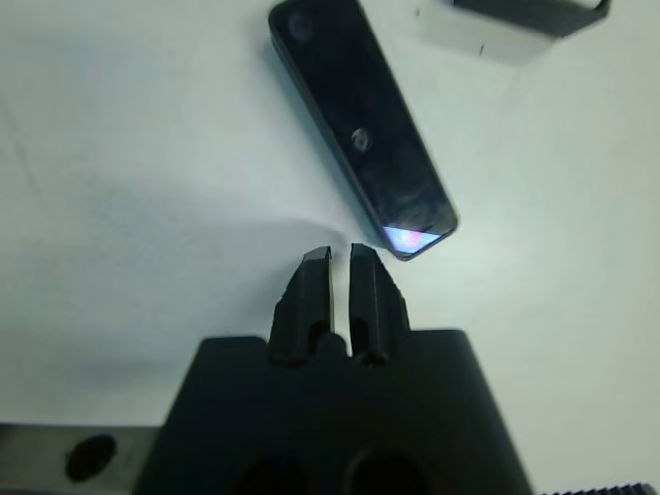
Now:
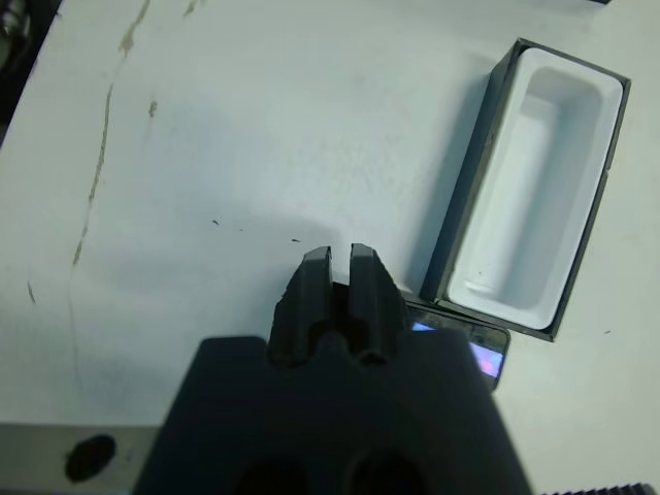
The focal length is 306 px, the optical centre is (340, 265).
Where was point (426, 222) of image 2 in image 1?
out of view
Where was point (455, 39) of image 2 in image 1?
out of view
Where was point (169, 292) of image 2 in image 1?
[120, 44]
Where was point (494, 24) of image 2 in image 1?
out of view
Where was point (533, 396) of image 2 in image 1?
[576, 119]
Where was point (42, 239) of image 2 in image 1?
out of view
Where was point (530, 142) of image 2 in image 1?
out of view
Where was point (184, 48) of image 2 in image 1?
out of view
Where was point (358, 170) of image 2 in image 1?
out of view
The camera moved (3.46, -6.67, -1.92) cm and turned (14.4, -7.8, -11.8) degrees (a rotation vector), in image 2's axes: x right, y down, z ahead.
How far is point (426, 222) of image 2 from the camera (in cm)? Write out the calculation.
Same point in image 1: out of view, so can't triangulate
Depth ≈ 13.7 cm
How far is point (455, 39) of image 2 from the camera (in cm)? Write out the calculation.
Same point in image 1: out of view, so can't triangulate
Depth ≈ 13.6 cm
